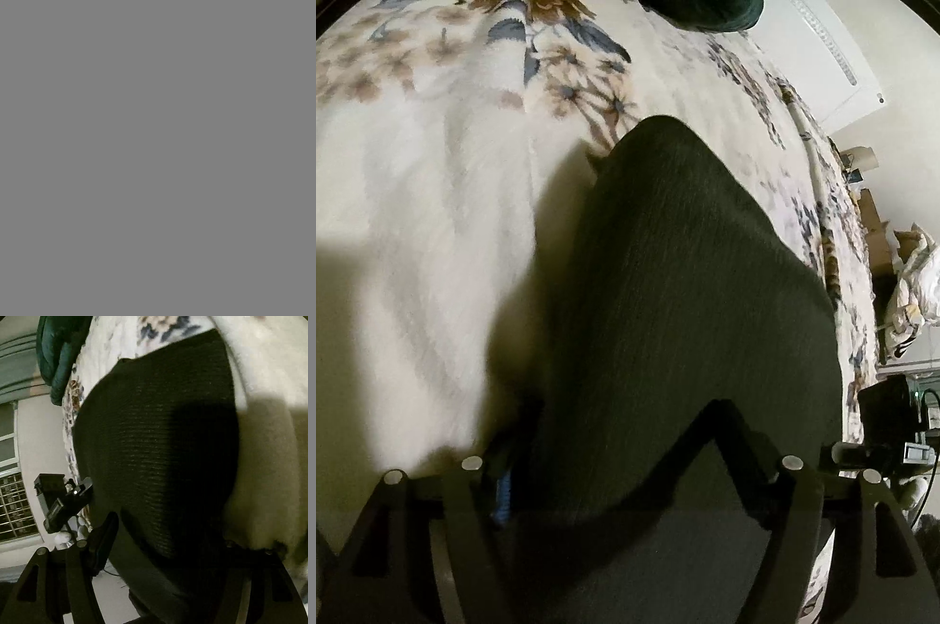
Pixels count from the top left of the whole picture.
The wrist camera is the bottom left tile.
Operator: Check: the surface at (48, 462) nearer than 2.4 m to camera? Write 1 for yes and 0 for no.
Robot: 1
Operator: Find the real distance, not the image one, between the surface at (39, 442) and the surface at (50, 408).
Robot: ~31.0 cm
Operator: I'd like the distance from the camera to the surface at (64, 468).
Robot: ~108.8 cm
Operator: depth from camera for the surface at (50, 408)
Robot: ~93.5 cm
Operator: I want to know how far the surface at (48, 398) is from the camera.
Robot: ~90.1 cm
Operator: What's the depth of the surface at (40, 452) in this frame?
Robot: ~96.6 cm
